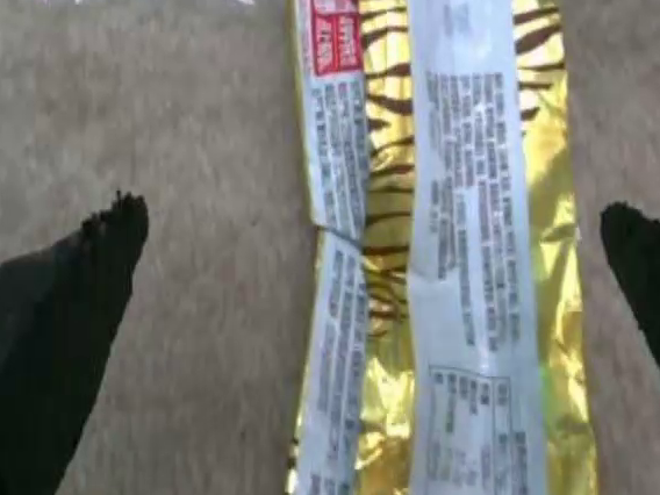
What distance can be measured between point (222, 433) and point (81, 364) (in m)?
0.06

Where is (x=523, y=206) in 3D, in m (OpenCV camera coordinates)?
(0.055, -0.009, 0.162)

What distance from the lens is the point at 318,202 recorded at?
0.16 m

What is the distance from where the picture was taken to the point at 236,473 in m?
0.14

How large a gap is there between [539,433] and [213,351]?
0.09 meters

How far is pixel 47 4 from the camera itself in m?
0.20

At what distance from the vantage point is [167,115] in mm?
184

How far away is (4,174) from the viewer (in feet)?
0.56

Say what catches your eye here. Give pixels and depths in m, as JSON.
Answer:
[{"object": "flat gold snack wrapper", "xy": [425, 265], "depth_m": 0.158}]

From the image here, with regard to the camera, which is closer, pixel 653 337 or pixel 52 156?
pixel 653 337

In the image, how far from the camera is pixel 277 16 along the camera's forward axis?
0.665 feet

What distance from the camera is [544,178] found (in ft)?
0.53

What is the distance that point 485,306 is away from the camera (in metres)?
0.16

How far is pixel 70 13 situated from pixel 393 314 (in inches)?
5.44

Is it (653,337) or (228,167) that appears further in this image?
(228,167)

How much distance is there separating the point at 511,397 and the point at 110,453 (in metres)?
0.10

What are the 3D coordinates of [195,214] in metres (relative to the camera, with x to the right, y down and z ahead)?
(-0.041, -0.008, 0.172)

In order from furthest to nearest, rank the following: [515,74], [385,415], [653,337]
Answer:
[515,74] > [385,415] > [653,337]
